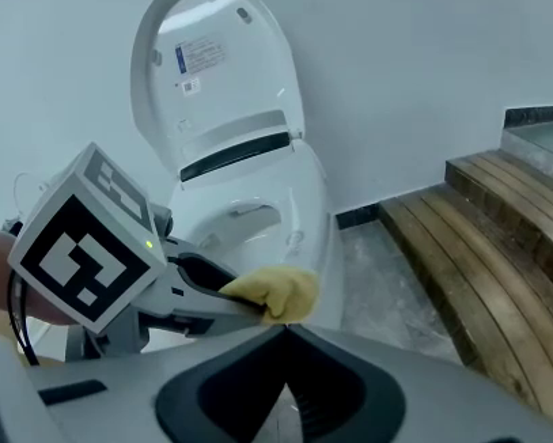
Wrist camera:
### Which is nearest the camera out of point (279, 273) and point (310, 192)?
point (279, 273)

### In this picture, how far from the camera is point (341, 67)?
54.8 cm

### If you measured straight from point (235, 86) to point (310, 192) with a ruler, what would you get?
36.1 cm

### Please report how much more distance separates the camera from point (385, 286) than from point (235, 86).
14.5 cm

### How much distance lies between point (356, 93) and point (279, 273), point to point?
68.2 cm

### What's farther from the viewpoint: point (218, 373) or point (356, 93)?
point (356, 93)

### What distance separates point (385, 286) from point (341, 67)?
73.0 cm

